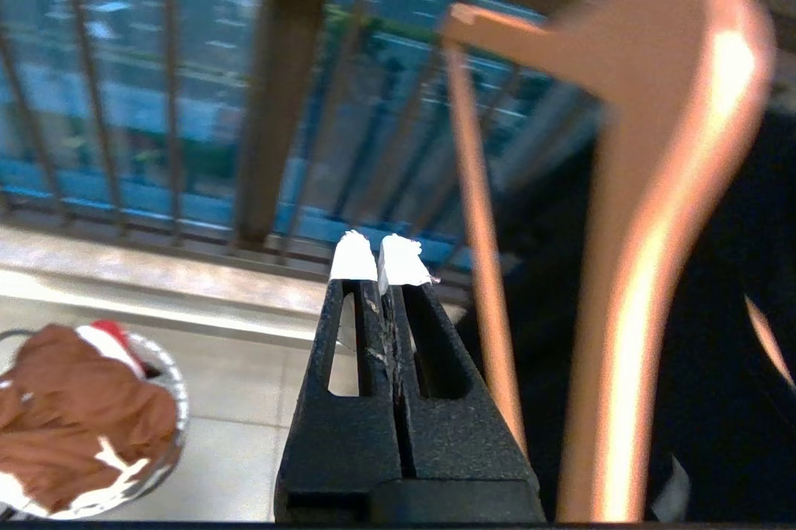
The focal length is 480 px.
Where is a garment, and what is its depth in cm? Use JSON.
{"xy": [70, 423], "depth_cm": 82.4}
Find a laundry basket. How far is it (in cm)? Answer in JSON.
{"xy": [165, 376], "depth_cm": 102.0}
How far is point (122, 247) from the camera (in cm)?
117.7
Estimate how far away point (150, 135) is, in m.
0.913
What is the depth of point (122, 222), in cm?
112.2
